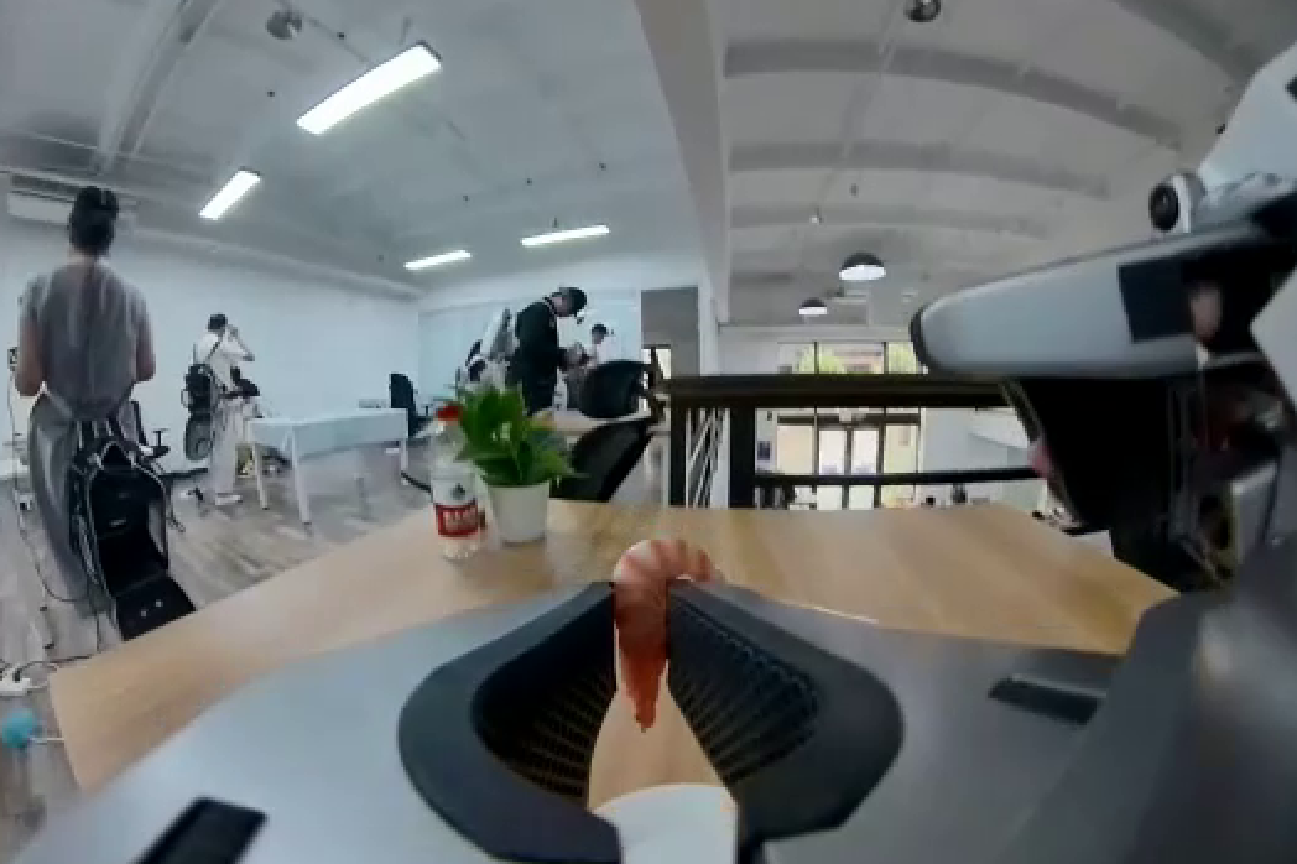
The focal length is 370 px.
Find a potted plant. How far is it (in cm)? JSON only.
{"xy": [511, 449], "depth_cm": 53.2}
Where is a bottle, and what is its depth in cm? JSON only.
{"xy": [456, 511], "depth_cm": 48.5}
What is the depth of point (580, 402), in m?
0.92
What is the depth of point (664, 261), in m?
5.65
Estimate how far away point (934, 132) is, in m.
3.02
